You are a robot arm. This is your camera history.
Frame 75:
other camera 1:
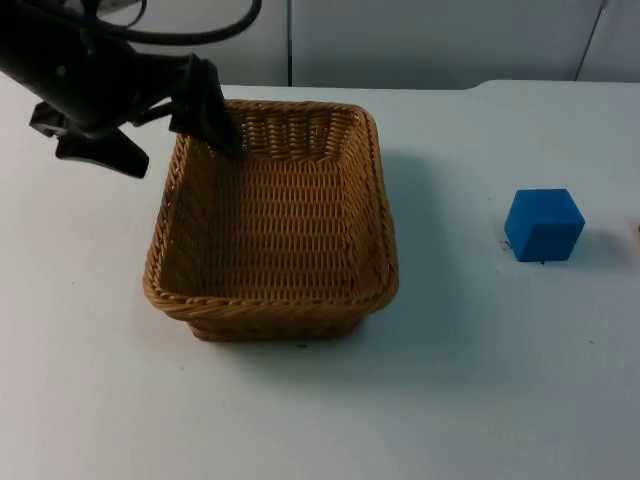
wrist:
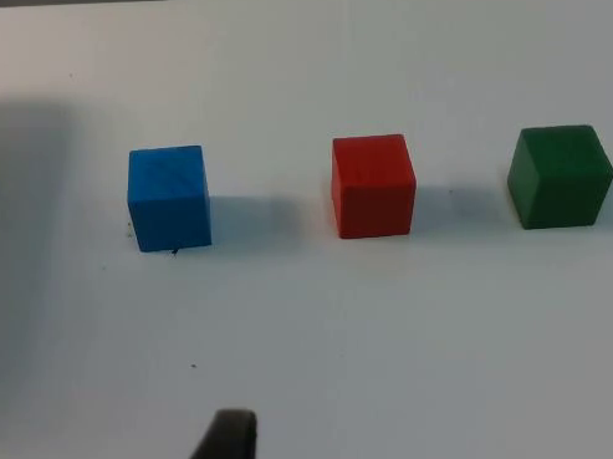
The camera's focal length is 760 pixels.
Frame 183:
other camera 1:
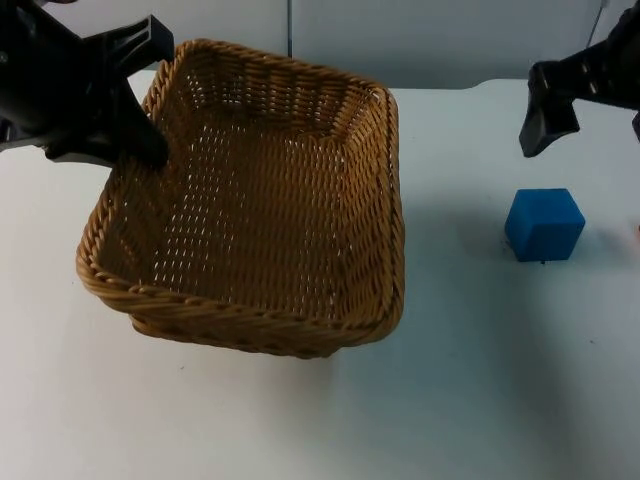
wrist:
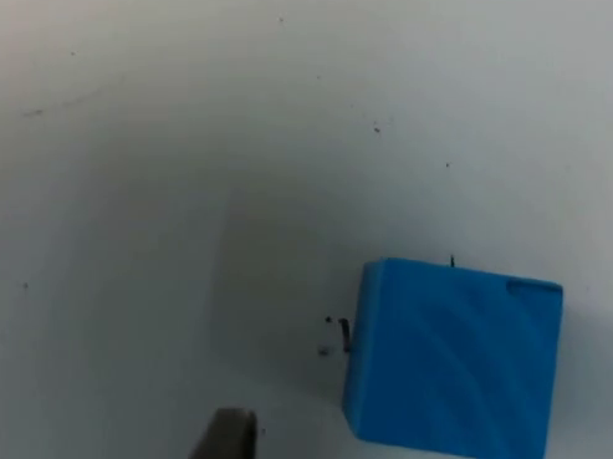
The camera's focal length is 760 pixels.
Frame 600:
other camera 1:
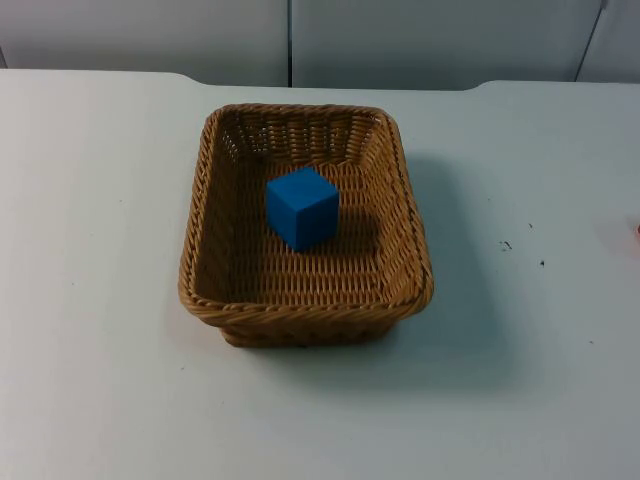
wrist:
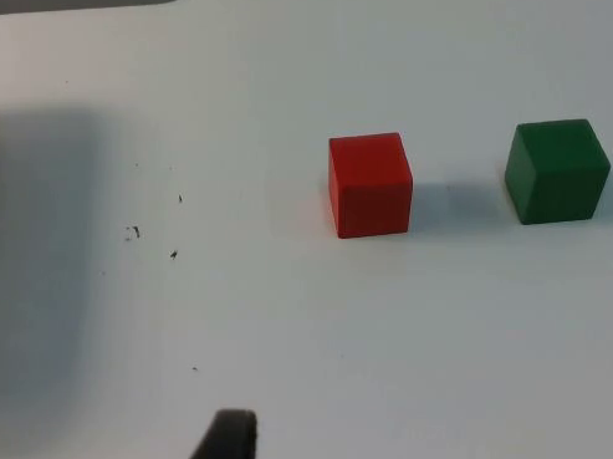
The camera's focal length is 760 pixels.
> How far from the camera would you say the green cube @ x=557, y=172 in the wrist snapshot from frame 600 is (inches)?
18.8
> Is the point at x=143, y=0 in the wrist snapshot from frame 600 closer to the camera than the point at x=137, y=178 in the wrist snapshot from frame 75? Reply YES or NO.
NO.
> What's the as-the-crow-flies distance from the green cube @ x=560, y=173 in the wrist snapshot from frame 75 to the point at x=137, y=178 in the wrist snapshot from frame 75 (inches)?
10.4
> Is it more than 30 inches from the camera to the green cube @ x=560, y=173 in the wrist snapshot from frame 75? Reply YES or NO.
NO.
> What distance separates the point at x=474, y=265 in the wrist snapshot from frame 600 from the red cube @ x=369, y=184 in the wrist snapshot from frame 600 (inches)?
3.4
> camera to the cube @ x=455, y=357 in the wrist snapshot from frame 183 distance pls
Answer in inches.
7.8
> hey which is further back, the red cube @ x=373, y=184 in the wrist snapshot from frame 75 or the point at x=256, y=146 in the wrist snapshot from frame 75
point at x=256, y=146 in the wrist snapshot from frame 75
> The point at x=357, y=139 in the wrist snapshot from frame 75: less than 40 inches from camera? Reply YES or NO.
YES.
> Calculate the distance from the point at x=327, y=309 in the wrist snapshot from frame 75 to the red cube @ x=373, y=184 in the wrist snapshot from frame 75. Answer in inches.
3.3
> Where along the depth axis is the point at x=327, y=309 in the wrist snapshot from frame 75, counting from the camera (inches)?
18.5
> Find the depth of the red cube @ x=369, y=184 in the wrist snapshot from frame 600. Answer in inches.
18.8
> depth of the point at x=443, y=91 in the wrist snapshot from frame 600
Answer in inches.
24.4
